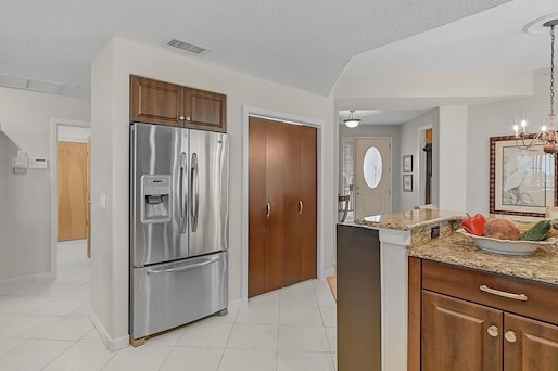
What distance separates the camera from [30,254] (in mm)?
3851

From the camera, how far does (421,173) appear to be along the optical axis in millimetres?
6661

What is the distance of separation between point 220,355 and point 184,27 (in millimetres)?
2400

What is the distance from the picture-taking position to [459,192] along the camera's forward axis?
5103 mm

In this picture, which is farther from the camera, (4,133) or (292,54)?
(4,133)

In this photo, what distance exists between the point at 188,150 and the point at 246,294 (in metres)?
1.63

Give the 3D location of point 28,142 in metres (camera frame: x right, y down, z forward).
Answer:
(-3.07, -0.53, 3.77)

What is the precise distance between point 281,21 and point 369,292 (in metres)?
1.81

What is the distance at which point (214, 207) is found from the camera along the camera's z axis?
295 centimetres

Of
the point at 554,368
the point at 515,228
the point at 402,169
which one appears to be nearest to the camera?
the point at 554,368

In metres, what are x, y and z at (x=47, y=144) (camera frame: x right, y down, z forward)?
(-2.92, -0.51, 3.90)

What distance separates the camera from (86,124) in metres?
4.11

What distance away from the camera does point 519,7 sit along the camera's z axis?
9.00 ft

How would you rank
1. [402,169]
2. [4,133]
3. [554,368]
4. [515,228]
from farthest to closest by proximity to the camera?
[402,169], [4,133], [515,228], [554,368]

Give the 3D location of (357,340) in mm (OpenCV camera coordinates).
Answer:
(457, 906, 1948)

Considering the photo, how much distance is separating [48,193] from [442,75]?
214 inches

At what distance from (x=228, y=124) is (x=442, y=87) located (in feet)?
10.3

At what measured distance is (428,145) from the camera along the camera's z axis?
6221 mm

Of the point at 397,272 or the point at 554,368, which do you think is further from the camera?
the point at 397,272

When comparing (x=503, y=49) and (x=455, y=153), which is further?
(x=455, y=153)

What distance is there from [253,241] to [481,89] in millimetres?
3680

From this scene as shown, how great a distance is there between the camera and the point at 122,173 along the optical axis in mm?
2394

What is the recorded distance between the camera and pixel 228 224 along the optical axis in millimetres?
3120
